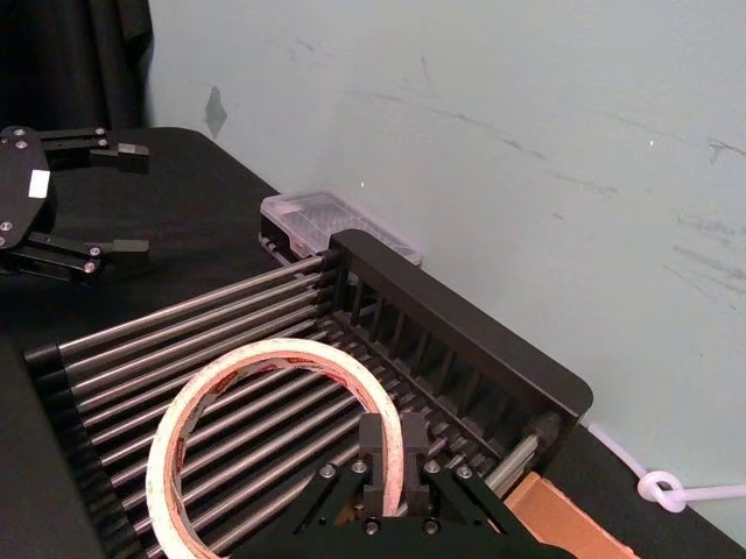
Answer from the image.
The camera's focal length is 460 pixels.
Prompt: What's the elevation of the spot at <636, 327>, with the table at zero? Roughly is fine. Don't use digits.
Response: ninety-five millimetres

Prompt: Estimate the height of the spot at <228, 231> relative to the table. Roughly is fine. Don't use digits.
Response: zero millimetres

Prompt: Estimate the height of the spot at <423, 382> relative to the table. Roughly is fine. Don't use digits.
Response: eighteen millimetres

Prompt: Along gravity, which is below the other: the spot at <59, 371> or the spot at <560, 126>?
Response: the spot at <59, 371>

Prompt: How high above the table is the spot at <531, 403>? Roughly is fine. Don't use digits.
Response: seventy-five millimetres

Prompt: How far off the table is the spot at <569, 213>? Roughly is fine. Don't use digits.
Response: one hundred forty-four millimetres

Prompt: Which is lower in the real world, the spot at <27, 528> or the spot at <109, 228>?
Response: the spot at <109, 228>

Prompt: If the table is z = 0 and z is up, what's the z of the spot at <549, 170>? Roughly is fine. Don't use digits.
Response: one hundred sixty-five millimetres

